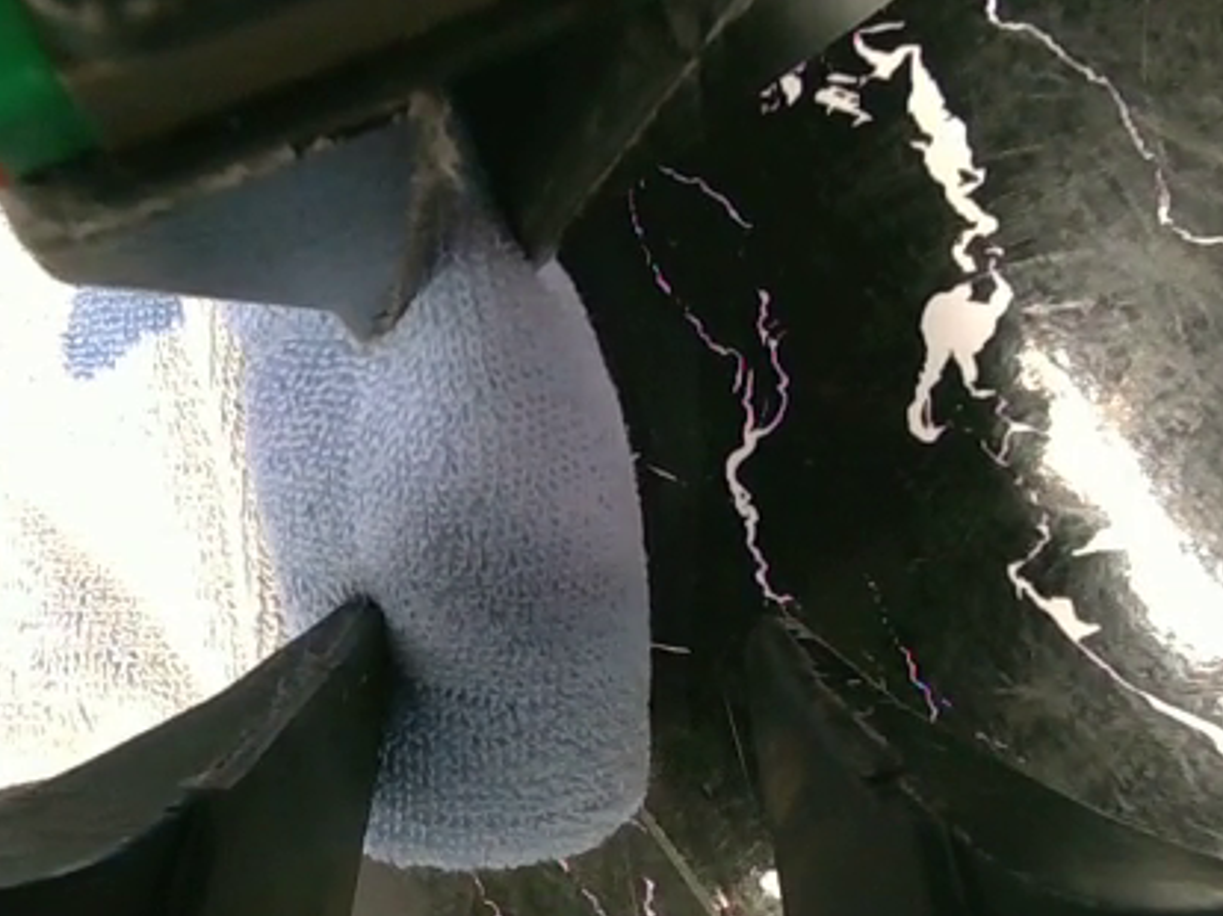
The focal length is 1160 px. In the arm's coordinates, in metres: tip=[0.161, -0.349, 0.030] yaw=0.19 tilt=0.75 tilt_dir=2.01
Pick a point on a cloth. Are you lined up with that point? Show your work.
Cloth: pixel (48, 506)
Spot straight below the gripper: (565, 653)
Gap right in the picture: about -0.081 m
Gap up in the picture: about 0.015 m
Picture right, in the arm's axes = (cos(yaw), sin(yaw)) = (cos(0.19), sin(0.19)) = (0.982, 0.189)
Picture up, in the arm's axes = (-sin(yaw), cos(yaw)) = (-0.189, 0.982)
Move = gap right * picture right + gap up * picture up = -0.081 * (0.982, 0.189) + 0.015 * (-0.189, 0.982) = (-0.082, -0.001) m
Target = tip + move = (0.161, -0.349) + (-0.082, -0.001) = (0.079, -0.350) m
Distance to move = sqrt((-0.082)^2 + (-0.001)^2) = 0.082 m
Lined up (within 0.02 m)? 0.082 >= 0.02, so no
